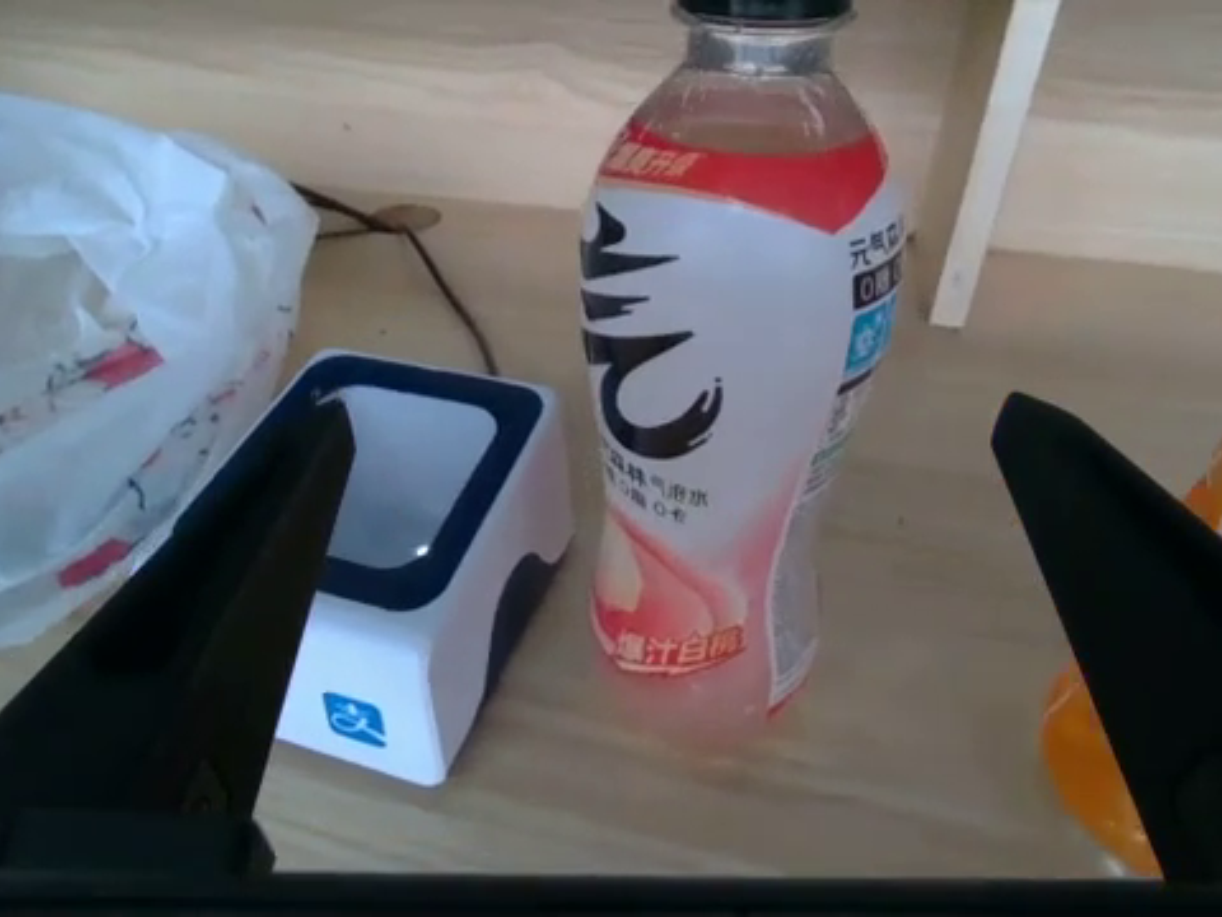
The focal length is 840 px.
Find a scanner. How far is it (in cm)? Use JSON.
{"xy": [406, 551], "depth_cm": 23.4}
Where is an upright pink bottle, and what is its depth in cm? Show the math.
Pixel: (726, 533)
Edge pixels: (586, 356), (884, 356)
Size in the image = 884 - 586 = 298 px
Actual size: about 6.0 cm
Distance = focal length * actual size / size in the image = 840 * 6.0 / 298 = 16.9 cm
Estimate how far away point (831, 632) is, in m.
0.29
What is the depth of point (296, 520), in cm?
9.8
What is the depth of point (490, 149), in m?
0.54
